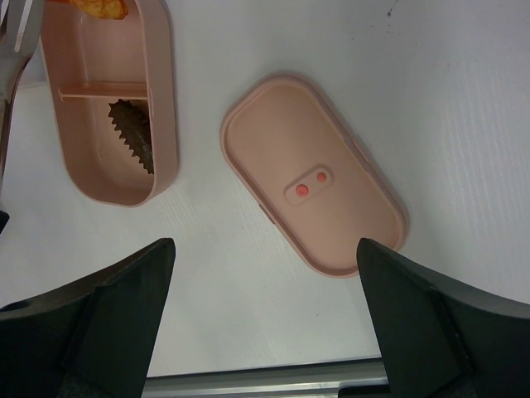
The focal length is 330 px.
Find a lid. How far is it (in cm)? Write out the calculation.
Location: (315, 186)
Endpoints: (265, 212), (356, 146)
Span in pixels = √((356 - 265)² + (212 - 146)²) = 112 px
Actual span ≈ 10.0 cm
Distance = focal length × actual span / span in pixels = 330 × 10.0 / 112 = 29.5 cm
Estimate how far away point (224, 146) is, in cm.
29.0
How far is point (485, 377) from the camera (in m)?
0.07
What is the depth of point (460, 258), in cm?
27.0
